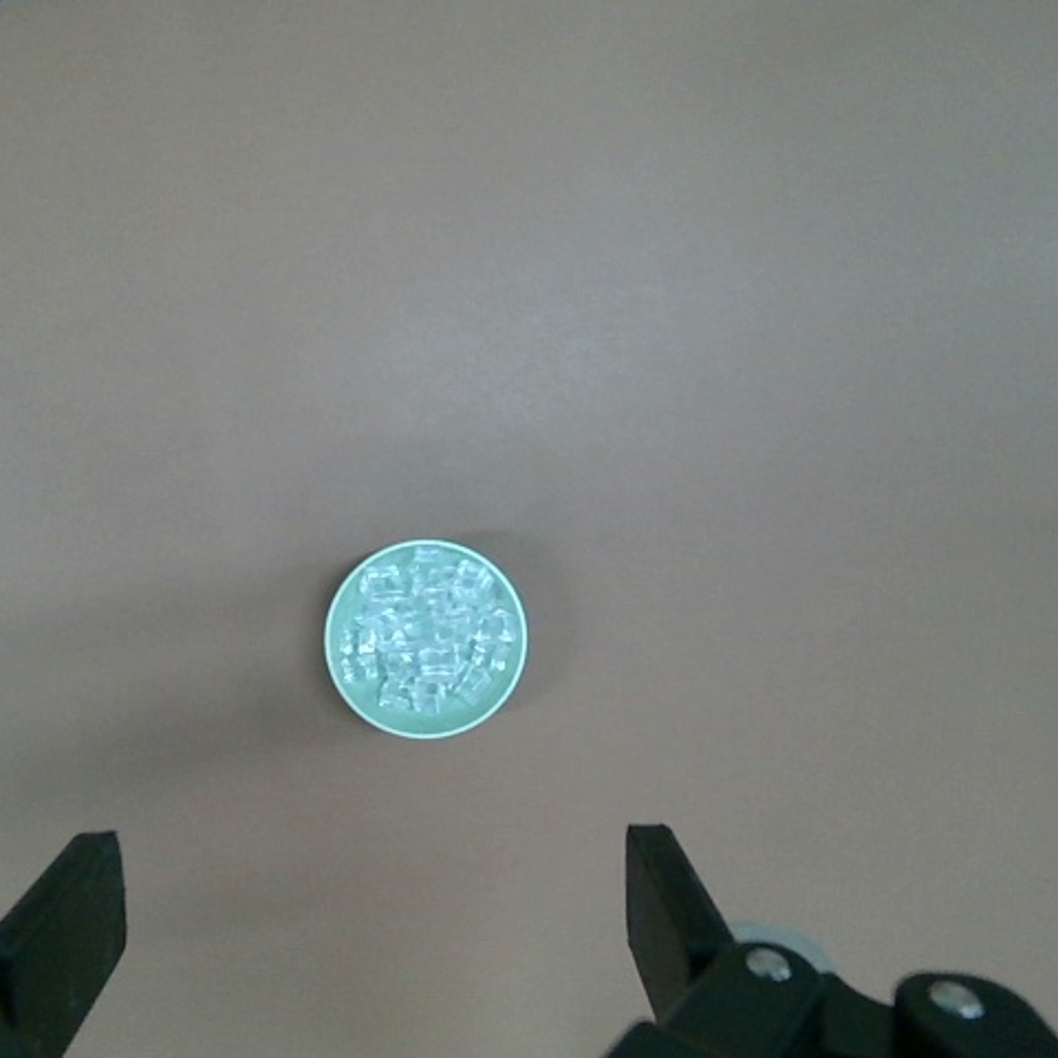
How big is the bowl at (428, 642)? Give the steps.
True span ≈ 13.5 cm
Edges: (325, 640), (527, 640)
Apparent span = 527 - 325 = 202 px
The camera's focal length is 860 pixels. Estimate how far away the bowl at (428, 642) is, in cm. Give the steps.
Depth = focal length * true span / apparent span = 860 * 13.5 / 202 = 57.5 cm
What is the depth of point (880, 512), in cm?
61.8
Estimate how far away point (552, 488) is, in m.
0.610
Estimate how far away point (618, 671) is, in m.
0.624
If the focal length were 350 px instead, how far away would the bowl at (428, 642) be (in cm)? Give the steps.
Depth = focal length * true span / apparent span = 350 * 13.5 / 202 = 23.4 cm
